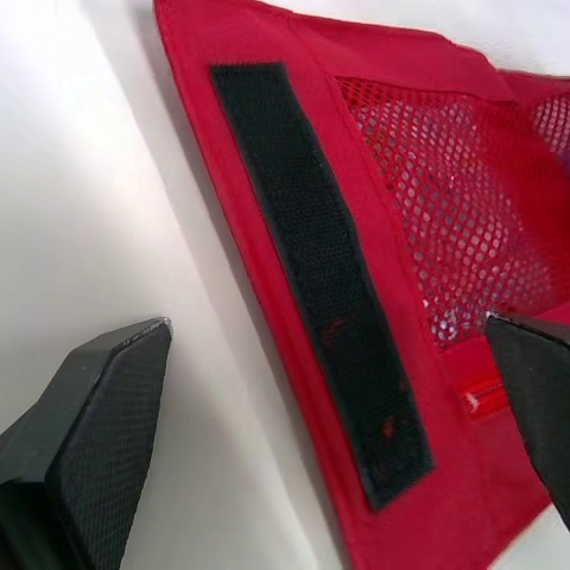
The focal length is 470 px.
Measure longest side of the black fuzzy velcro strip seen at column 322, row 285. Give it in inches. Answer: 4.3
